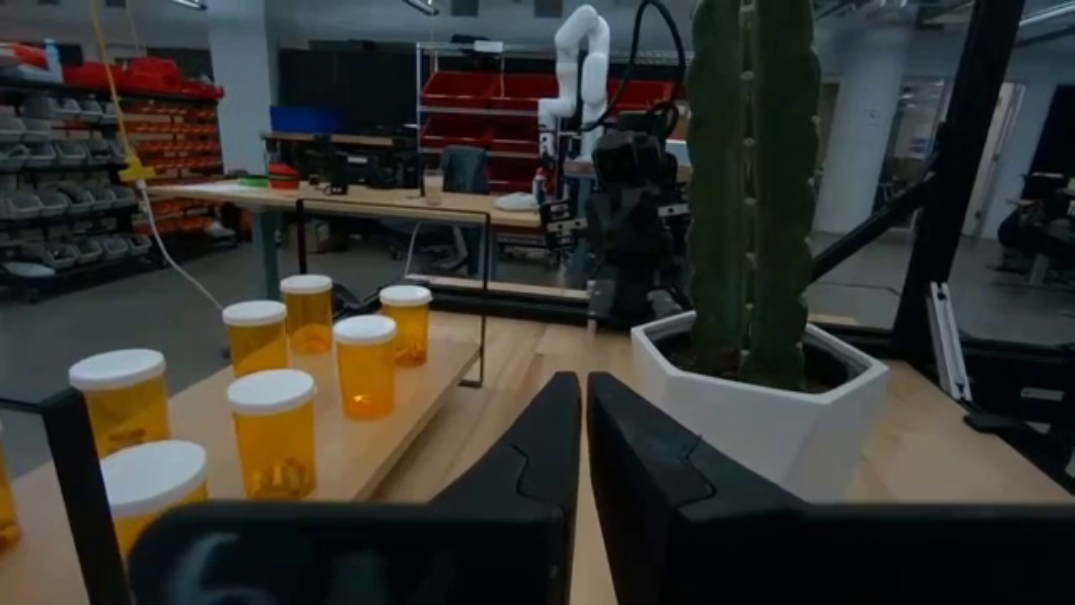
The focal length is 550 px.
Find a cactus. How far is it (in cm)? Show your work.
Location: (756, 69)
Endpoints: (689, 194), (813, 194)
Apparent size = 813 - 689 = 124 px
Real size ~ 6.6 cm
Depth = focal length * real size / apparent size = 550 * 6.6 / 124 = 29.3 cm
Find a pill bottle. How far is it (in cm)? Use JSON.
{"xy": [271, 395], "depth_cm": 29.2}
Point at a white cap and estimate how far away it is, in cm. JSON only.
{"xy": [110, 370], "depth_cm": 31.1}
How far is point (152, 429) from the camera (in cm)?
32.9
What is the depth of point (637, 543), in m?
0.076
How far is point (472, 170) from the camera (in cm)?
356.1
